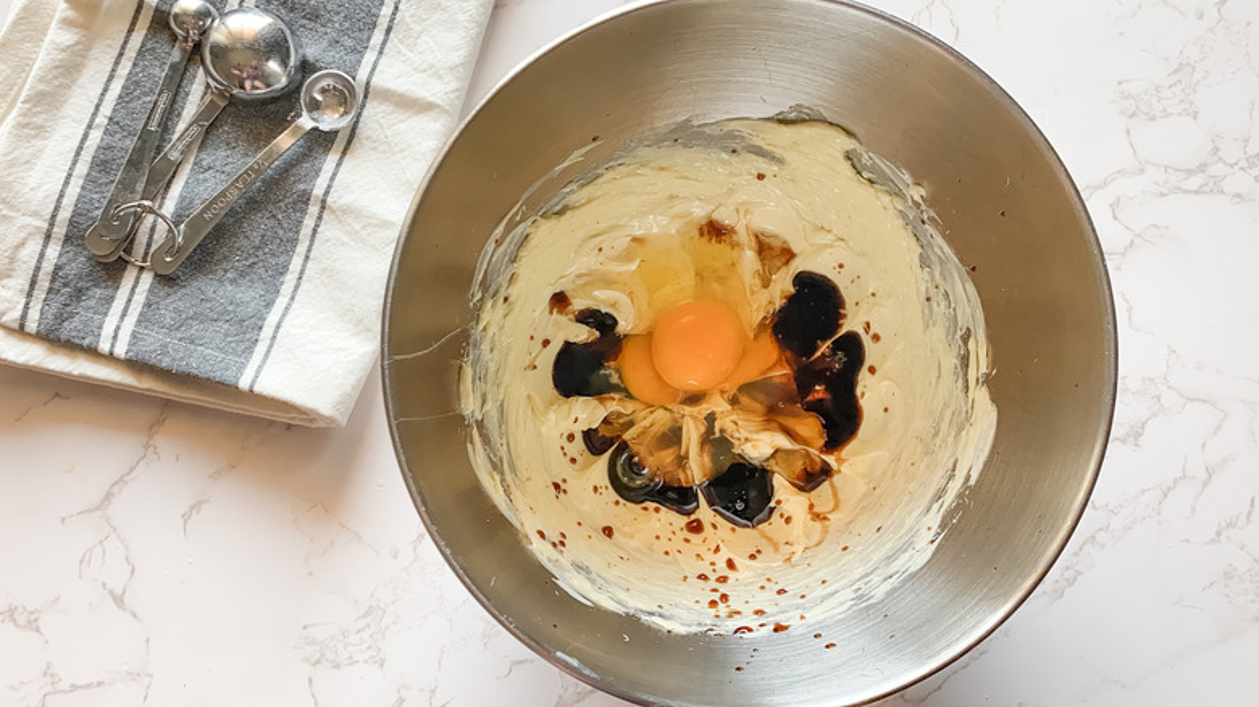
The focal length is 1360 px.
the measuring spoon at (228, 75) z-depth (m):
0.56
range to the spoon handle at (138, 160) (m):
0.56
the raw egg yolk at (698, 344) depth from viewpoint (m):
0.58
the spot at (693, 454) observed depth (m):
0.58
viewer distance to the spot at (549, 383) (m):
0.56
